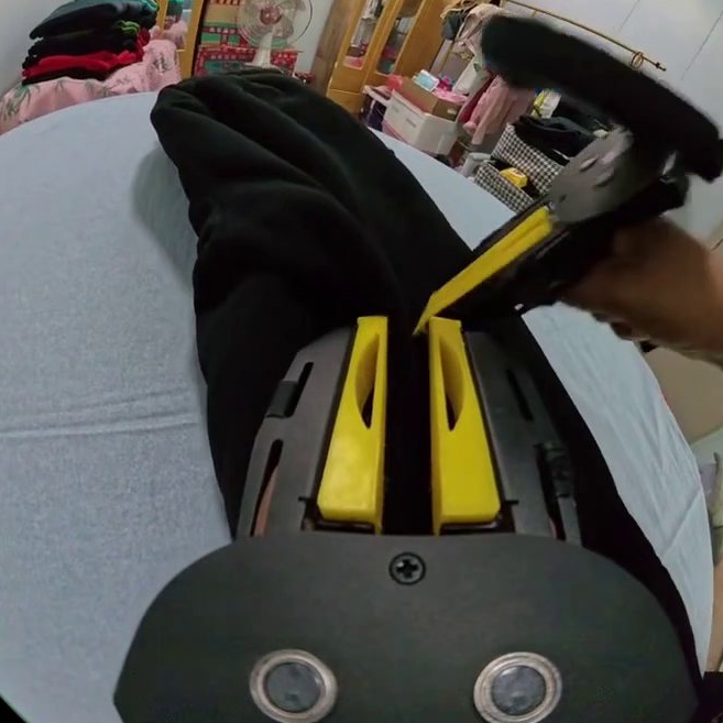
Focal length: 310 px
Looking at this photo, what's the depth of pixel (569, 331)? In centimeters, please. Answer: It's roughly 32.6 cm from the lens.
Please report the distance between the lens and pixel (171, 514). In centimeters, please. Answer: Close to 12.4 cm.
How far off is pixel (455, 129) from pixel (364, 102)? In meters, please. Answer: roughly 1.044 m
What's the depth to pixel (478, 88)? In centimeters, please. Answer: Its depth is about 137.5 cm.
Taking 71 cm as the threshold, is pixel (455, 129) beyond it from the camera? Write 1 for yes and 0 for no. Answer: 1
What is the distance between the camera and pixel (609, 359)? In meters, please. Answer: Maybe 0.327 m.
